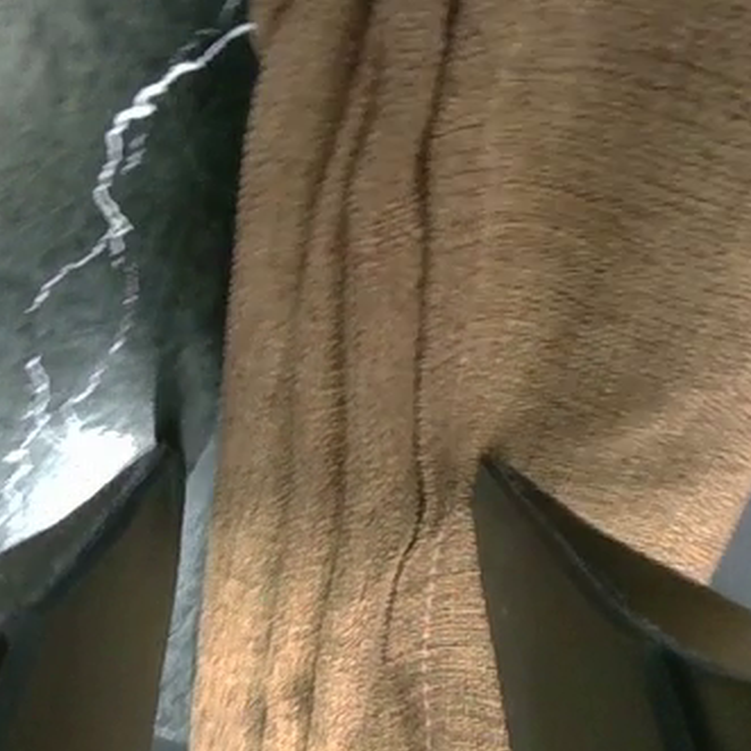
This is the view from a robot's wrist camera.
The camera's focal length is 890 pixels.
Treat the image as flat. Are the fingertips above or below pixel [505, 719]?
above
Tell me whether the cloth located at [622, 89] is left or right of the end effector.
right
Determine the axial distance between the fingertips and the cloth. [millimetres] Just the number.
21
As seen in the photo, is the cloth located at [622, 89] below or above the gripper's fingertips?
above
